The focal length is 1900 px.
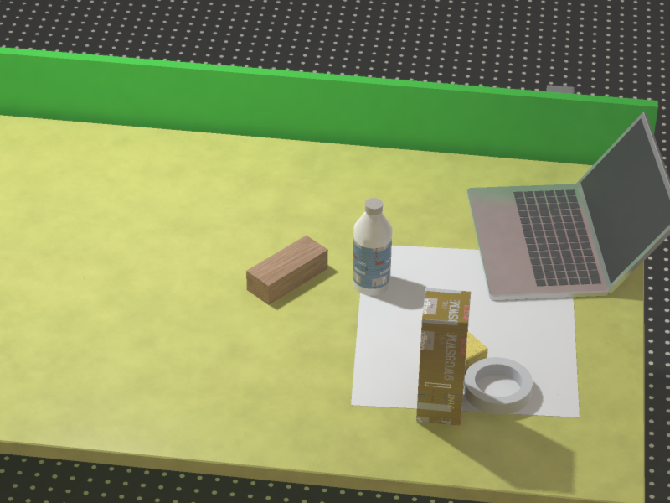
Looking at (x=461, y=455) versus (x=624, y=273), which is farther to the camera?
(x=624, y=273)

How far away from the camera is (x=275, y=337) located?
3.133 m

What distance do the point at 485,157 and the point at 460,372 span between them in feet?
2.383

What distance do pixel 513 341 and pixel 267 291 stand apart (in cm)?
41.9

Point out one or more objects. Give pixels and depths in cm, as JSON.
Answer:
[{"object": "bottle", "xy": [372, 250], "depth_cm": 315.5}, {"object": "laptop", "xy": [575, 225], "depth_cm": 335.4}]

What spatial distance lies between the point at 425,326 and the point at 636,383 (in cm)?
41.7

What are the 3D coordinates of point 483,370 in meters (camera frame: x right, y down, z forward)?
(0.239, 0.191, 3.053)

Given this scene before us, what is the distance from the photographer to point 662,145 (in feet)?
15.643

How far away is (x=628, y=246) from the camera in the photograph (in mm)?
3220

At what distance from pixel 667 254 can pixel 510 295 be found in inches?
51.89

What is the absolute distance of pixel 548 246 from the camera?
3307 mm

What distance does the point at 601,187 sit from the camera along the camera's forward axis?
3372 millimetres

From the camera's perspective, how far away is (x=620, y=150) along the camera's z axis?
3372mm

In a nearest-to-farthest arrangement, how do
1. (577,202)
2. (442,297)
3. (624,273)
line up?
(442,297) → (624,273) → (577,202)

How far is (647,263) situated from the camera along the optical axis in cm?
440.4

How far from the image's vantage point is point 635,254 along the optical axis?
319.4 cm

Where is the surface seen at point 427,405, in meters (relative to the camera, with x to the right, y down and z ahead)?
(0.144, 0.239, 2.957)

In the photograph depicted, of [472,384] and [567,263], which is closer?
[472,384]
